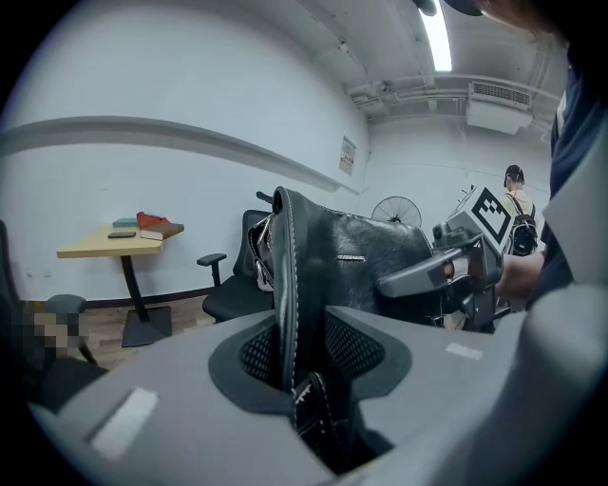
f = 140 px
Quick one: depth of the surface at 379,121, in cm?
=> 210.6 centimetres.
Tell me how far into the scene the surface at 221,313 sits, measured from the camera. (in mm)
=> 564 millimetres.
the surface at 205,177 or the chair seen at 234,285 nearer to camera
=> The chair seen at 234,285.
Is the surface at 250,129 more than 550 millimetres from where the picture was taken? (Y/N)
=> Y.
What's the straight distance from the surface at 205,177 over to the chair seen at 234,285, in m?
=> 0.871 metres.
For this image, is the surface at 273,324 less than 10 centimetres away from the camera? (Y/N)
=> Y.
